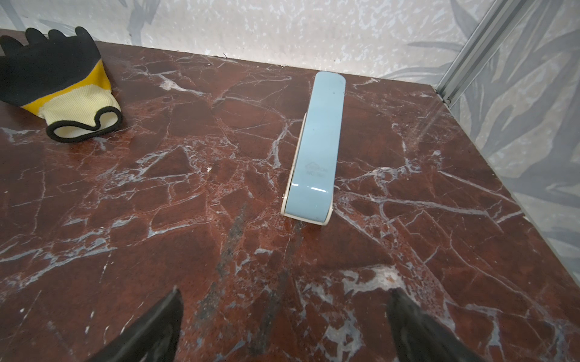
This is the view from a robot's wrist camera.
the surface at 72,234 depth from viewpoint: 6.3 inches
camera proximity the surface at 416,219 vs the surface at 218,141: the surface at 416,219
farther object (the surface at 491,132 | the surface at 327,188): the surface at 491,132
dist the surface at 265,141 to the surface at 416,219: 7.0 inches
